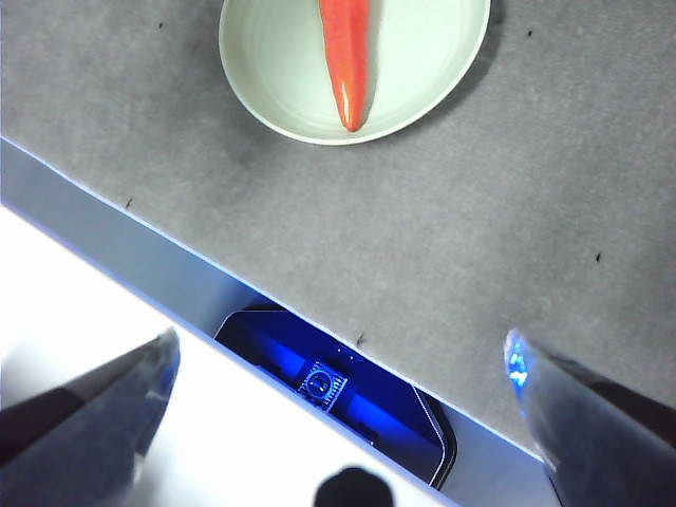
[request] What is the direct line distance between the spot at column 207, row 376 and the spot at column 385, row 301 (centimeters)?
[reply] approximately 14.1 cm
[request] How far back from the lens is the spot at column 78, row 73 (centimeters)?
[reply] approximately 41.8 cm
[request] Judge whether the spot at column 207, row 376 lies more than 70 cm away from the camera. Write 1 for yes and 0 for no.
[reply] 0
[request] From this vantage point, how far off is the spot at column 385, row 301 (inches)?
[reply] approximately 12.9 in
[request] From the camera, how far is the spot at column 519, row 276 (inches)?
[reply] approximately 12.3 in
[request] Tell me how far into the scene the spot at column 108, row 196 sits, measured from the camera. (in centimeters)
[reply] approximately 38.8 cm
